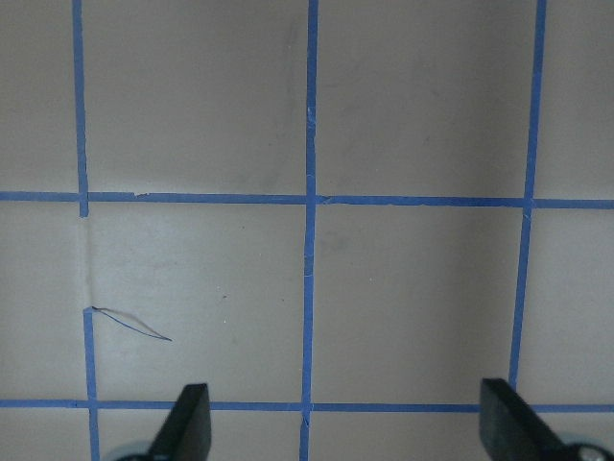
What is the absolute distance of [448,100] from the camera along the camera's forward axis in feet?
1.552

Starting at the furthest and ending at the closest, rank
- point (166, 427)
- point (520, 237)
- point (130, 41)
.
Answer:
point (520, 237), point (130, 41), point (166, 427)

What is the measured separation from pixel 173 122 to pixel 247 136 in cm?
7.9

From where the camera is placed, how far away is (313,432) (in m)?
0.522

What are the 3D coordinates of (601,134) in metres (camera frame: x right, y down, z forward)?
(0.315, -0.103, 0.480)

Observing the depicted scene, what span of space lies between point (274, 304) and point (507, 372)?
0.919ft

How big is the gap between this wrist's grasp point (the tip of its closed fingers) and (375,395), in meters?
0.386

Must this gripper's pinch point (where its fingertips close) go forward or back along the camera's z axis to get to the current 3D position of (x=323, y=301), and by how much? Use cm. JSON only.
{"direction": "forward", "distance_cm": 34.0}

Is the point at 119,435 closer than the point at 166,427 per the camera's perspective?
No

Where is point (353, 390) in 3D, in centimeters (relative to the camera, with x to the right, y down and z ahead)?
(5.1, 18.4, 51.5)

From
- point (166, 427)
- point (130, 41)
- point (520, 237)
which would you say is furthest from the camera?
point (520, 237)

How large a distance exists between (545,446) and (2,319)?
56.3cm

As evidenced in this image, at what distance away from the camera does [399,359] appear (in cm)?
51.1

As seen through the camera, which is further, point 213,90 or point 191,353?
point 191,353

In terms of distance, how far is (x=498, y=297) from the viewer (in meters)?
0.503

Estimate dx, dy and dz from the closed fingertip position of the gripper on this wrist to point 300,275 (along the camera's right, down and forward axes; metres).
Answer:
(-0.021, -0.008, 0.336)

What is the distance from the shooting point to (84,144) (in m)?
0.474

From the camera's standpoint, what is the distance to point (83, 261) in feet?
1.613

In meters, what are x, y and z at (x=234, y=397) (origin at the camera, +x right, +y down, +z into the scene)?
(-0.086, 0.192, 0.515)

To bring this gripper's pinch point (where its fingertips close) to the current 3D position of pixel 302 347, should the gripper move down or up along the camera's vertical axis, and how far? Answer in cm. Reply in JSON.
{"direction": "down", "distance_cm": 7.5}

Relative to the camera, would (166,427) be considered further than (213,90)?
No

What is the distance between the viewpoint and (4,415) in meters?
0.514

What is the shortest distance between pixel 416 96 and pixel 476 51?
3.02 inches

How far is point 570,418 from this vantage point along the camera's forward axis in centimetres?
52.3

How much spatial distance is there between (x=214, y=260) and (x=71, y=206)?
16.4 cm

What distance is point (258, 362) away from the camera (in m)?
0.510

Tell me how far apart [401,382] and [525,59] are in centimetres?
37.9
